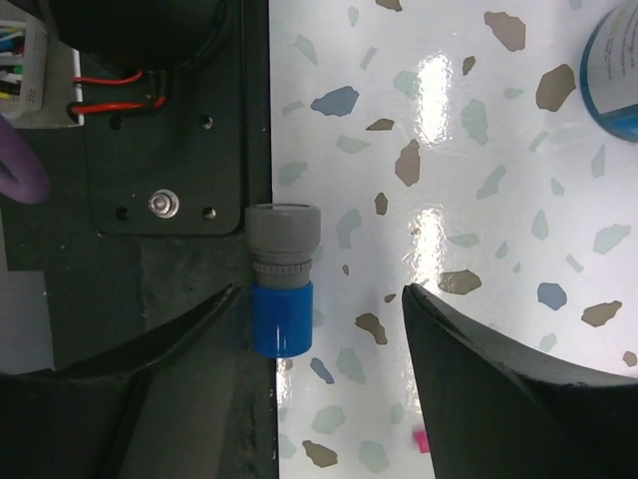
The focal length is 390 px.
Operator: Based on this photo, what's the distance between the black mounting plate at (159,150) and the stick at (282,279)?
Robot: ~0.080 metres
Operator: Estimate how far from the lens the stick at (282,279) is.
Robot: ~0.169 metres
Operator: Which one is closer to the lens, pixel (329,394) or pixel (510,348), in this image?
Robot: pixel (510,348)
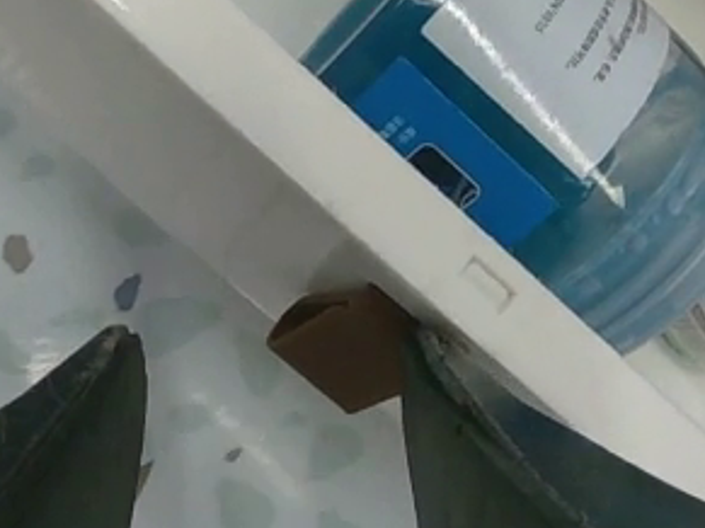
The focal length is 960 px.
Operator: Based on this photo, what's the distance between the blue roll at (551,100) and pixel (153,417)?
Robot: ~0.156 metres
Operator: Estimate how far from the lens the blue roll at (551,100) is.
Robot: ~0.150 metres
